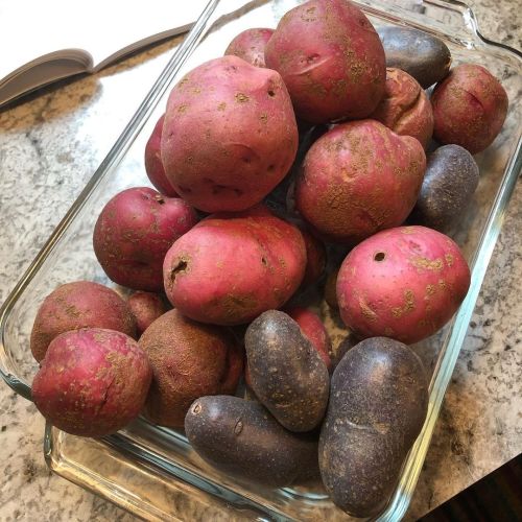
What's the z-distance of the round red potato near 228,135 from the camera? 50.5 centimeters
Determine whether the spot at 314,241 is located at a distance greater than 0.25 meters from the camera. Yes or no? Yes
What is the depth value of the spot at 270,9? 73.0 centimeters
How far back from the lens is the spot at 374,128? 54.6 centimeters
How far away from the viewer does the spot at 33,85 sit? 74.1 centimeters
